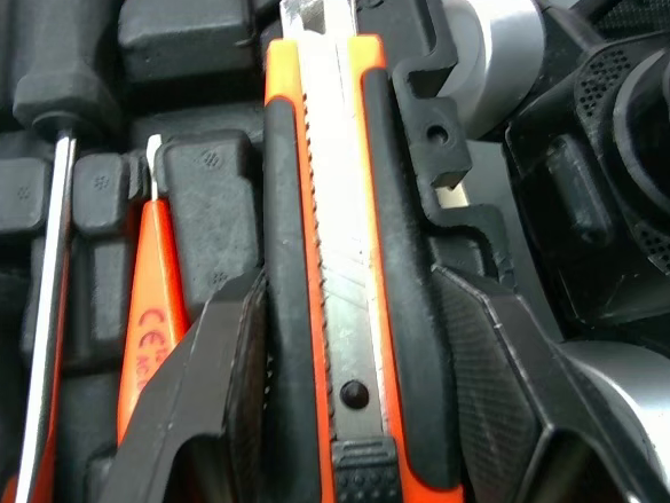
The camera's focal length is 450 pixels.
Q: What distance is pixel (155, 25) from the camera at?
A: 11.8 cm.
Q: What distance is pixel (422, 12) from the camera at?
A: 13.0 cm.
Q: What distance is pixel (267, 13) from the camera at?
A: 12.7 cm.
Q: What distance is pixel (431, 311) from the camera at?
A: 8.9 cm.
